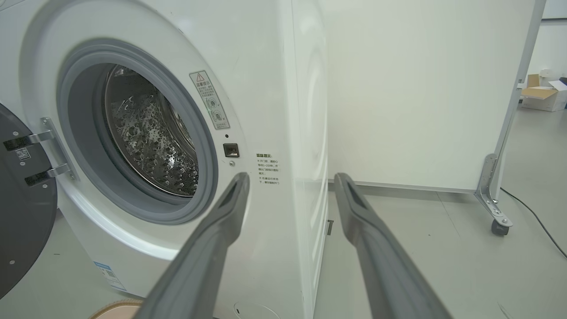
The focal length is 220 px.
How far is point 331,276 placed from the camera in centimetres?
62.3

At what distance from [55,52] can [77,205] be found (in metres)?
0.313

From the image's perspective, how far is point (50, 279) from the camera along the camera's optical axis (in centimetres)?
65.6

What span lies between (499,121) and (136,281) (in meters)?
1.187

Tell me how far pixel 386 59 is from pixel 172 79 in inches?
27.00

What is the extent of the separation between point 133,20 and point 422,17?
2.476ft

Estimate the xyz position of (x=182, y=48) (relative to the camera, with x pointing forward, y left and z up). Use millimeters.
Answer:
(265, 124, 136)

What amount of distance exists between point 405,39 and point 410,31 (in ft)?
0.080

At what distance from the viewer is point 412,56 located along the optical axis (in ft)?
2.250

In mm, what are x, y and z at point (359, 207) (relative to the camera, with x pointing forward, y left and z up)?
(83, -30, -19)

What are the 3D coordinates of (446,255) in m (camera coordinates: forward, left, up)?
(0.655, -0.509, -0.303)

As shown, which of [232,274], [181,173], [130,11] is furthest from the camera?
[181,173]

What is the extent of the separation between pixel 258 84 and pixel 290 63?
44mm

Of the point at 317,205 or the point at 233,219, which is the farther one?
the point at 317,205

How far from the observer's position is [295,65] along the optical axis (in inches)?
10.44

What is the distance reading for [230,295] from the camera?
0.445 m

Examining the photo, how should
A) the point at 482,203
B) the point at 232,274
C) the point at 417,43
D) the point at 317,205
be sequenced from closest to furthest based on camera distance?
the point at 232,274 → the point at 317,205 → the point at 417,43 → the point at 482,203

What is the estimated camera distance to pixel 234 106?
266 mm

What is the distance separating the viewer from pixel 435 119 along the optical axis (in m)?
0.752

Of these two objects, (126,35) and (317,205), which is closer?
(126,35)

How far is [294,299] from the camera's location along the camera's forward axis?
39.9 cm

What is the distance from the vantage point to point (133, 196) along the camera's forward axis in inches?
18.02

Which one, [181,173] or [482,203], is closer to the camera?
[181,173]
